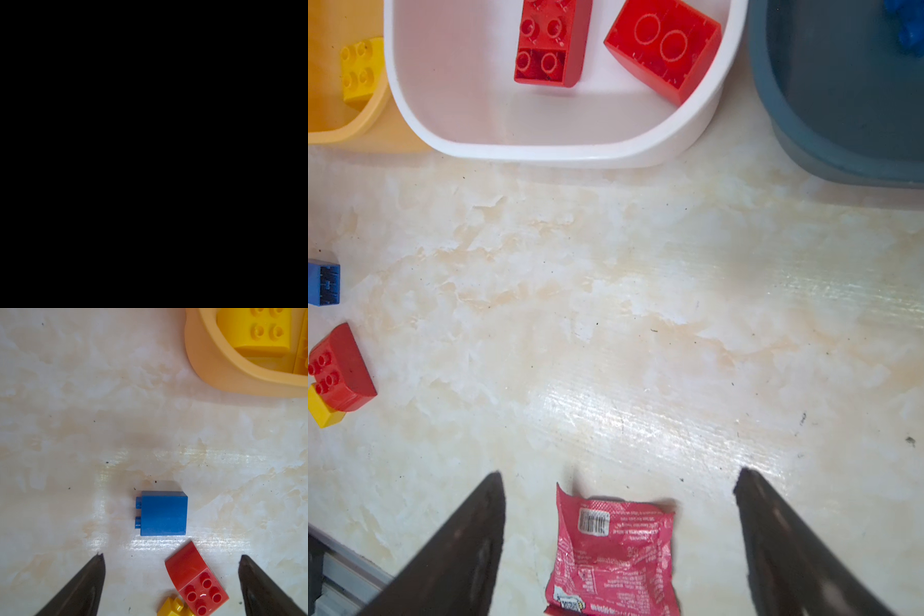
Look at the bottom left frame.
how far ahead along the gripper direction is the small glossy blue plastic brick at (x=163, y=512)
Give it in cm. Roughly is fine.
5 cm
